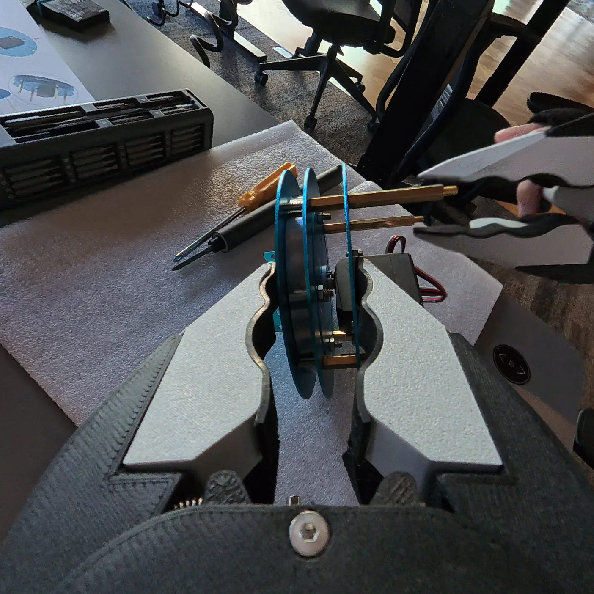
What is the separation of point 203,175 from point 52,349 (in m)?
0.17

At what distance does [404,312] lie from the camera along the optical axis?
101 millimetres

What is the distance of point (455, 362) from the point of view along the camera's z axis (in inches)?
3.24

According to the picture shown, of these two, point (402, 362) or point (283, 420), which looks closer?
point (402, 362)

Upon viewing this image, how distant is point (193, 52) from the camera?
1.75 meters

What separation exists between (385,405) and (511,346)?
0.27 meters

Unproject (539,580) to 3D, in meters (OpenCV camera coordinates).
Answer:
(0.032, 0.038, 0.043)

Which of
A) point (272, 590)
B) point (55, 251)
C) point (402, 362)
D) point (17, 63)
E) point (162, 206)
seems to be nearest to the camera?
point (272, 590)

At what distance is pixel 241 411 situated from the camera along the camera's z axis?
0.243ft

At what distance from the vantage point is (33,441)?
16.9 cm

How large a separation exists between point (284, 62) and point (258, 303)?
1947mm

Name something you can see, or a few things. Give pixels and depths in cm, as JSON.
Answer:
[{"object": "brass standoff", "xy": [375, 196], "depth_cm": 14.3}]

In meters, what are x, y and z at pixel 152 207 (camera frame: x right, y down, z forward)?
(-0.105, -0.066, 0.259)

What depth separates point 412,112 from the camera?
0.63 metres

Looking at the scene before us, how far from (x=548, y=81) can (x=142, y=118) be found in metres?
4.76

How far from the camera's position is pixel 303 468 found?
0.19 metres

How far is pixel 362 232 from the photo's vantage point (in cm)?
30.6

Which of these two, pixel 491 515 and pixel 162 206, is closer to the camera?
pixel 491 515
